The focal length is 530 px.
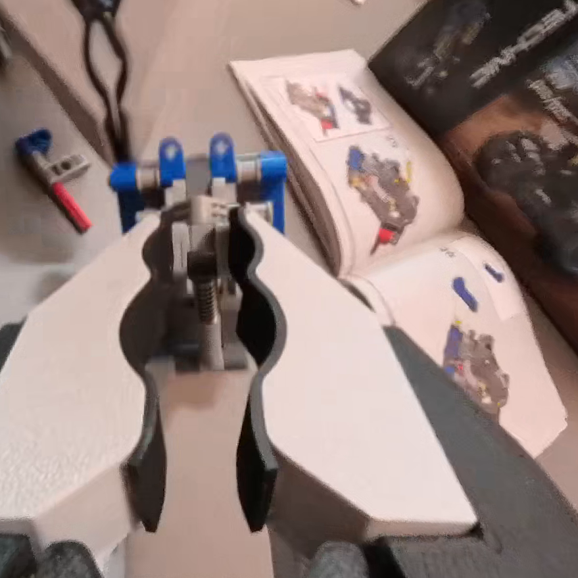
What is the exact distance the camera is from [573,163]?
0.31 metres

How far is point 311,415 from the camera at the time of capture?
7.9 centimetres

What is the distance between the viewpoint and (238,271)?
12.6 cm

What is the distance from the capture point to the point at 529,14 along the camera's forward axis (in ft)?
0.93

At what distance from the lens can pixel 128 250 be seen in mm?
109

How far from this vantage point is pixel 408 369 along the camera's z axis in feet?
0.29

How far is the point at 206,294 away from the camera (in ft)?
0.50

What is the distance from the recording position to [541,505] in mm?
73

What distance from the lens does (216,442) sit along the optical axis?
22.2cm

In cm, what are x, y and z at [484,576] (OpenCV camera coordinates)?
(2.0, 3.1, 6.4)
